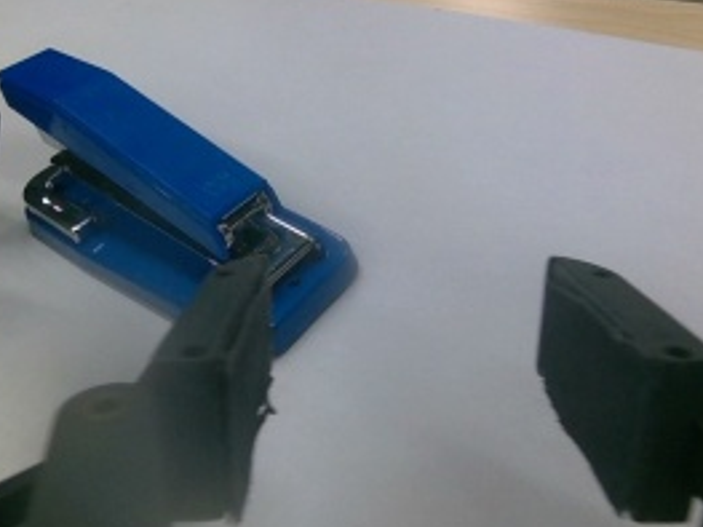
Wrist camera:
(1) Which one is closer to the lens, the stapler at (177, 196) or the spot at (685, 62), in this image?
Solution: the stapler at (177, 196)
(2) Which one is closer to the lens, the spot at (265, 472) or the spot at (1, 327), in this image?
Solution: the spot at (265, 472)
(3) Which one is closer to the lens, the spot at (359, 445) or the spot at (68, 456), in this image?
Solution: the spot at (68, 456)
